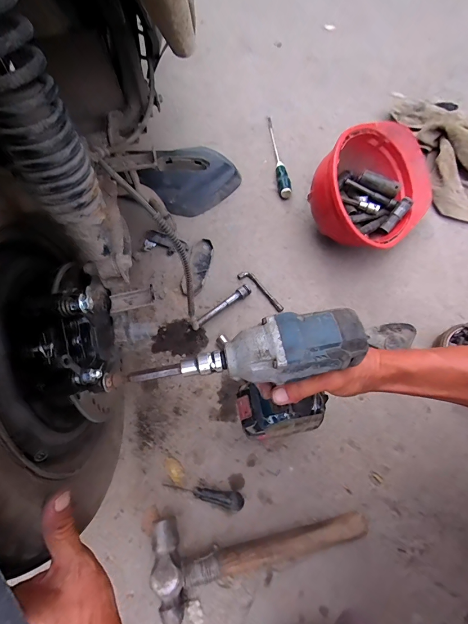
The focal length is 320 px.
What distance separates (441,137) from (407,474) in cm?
73.2

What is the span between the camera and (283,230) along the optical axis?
2.346 feet

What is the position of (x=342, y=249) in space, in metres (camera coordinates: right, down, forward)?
(0.233, -0.134, 0.694)

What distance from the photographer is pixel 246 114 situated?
0.856 m

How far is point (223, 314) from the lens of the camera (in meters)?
0.646

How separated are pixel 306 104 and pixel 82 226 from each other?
2.654ft

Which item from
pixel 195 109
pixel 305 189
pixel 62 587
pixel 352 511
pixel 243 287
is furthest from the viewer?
pixel 195 109

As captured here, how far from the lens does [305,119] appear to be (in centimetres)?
84.5

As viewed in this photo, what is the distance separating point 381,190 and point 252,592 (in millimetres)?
730

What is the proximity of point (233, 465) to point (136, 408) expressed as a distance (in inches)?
7.66

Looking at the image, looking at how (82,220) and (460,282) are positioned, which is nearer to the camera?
(82,220)

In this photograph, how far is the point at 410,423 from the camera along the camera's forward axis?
54.3 centimetres

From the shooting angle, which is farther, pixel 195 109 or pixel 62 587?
pixel 195 109

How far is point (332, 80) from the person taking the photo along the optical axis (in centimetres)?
89.2

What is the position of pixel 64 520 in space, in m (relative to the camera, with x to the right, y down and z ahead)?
(-0.140, 0.173, 0.269)

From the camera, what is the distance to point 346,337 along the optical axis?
28.2 centimetres

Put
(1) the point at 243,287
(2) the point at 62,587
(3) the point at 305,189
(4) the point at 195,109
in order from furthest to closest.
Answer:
(4) the point at 195,109 > (3) the point at 305,189 > (1) the point at 243,287 > (2) the point at 62,587

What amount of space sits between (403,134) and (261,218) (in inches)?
12.40

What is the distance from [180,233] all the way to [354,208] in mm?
372

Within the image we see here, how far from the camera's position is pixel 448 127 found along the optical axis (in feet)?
2.416

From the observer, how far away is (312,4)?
1.022m

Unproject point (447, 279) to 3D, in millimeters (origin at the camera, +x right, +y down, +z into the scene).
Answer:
(431, -65, 655)
